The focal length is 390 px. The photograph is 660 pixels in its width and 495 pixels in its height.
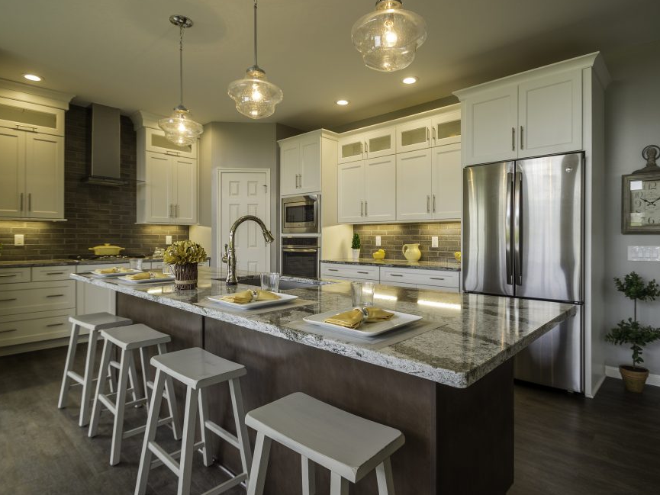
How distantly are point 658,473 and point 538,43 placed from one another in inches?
118

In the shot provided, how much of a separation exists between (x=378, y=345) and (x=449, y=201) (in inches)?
126

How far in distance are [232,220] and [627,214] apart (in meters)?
4.36

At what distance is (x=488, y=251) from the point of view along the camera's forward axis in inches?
126

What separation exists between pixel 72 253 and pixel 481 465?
5159 mm

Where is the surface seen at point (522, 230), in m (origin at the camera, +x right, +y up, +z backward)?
(1.53, 0.13, -3.03)

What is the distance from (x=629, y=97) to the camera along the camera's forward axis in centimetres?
310

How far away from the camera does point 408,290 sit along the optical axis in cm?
218

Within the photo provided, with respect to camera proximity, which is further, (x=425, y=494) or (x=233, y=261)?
(x=233, y=261)

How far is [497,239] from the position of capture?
10.3 ft

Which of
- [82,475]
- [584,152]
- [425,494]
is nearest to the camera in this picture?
[425,494]

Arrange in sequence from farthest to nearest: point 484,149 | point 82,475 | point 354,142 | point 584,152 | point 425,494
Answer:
point 354,142 > point 484,149 > point 584,152 > point 82,475 > point 425,494

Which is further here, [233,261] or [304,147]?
[304,147]

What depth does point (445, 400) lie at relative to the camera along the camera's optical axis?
1.14m

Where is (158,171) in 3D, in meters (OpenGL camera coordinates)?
(-2.28, 1.02, -5.30)

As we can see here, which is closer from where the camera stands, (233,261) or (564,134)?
(233,261)

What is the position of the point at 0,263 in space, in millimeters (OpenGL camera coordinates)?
(-3331, -163, -4071)

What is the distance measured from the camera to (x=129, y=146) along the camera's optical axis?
17.4 ft

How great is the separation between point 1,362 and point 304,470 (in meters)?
3.91

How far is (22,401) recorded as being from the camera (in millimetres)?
2826

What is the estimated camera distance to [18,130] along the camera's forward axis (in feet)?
14.0

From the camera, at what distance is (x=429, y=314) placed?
1.46 meters

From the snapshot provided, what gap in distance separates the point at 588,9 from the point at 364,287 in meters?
2.68
